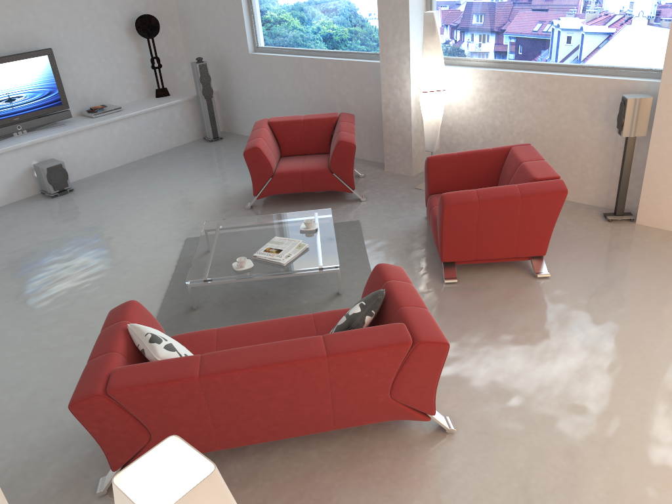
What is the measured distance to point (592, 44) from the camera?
5.15 metres

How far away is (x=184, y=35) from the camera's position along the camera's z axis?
8.74m

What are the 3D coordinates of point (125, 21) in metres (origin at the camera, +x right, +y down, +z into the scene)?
(-2.92, -3.20, 8.08)

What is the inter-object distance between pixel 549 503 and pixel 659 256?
274 cm

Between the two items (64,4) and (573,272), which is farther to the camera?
(64,4)

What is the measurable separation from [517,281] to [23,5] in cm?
664

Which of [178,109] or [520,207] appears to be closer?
[520,207]

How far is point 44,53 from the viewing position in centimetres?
717

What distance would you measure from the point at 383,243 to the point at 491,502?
2.79m

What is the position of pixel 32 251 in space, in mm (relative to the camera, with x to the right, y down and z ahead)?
(-2988, -10, 5729)

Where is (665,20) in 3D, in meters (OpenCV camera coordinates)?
(2.67, -1.87, 4.72)

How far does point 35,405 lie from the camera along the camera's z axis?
3.68 m

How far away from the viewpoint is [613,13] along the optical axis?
4.94m

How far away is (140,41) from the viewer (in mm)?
8305

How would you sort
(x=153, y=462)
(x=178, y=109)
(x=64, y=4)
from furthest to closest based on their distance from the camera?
1. (x=178, y=109)
2. (x=64, y=4)
3. (x=153, y=462)

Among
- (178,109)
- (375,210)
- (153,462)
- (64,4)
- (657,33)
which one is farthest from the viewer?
(178,109)

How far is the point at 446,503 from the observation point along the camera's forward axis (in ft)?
9.21

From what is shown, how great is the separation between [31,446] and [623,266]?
433 cm

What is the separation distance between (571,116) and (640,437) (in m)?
3.28

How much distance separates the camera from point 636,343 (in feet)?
12.3

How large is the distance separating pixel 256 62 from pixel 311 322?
5391 mm

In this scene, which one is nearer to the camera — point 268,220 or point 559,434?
point 559,434

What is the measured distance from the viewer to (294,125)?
6.47m
